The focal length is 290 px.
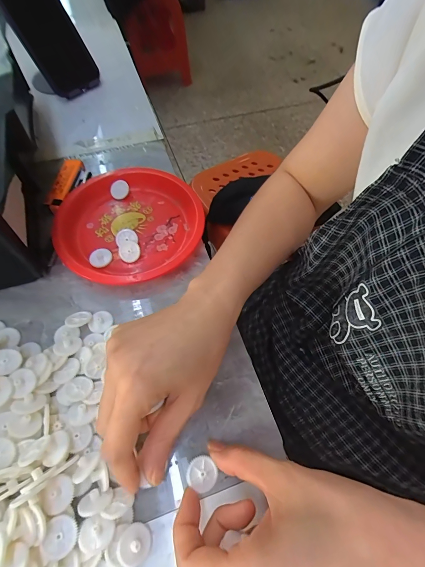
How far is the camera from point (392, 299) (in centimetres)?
22.2

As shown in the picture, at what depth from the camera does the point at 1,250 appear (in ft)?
0.785

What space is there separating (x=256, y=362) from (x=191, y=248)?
19.8 centimetres

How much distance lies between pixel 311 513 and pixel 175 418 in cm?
9.4

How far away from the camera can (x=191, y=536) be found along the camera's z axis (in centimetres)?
16.9

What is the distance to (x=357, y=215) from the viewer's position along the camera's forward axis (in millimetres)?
227

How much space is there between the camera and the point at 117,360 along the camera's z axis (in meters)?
0.185

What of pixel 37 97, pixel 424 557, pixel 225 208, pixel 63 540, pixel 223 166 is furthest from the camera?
pixel 223 166

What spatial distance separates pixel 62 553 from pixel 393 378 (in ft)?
0.857

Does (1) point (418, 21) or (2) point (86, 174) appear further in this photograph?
(2) point (86, 174)

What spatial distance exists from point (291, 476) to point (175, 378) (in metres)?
0.092

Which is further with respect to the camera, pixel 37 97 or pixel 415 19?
pixel 37 97

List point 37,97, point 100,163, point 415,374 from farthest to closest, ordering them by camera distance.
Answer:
point 37,97 > point 100,163 > point 415,374

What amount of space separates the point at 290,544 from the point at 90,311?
226 millimetres

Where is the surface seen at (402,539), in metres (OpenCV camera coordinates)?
(0.096, 0.130, 0.149)

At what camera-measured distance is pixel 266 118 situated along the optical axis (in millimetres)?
1810

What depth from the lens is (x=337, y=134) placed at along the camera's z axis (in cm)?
27.8

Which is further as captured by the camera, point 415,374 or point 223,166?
point 223,166

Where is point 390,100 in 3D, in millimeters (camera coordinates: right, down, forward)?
(121, -125, 200)

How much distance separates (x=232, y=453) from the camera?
199mm

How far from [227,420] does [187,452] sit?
0.038 metres

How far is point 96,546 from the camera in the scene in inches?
7.19

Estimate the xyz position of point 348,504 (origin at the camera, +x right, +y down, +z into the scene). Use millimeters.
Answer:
(74, 120, 159)
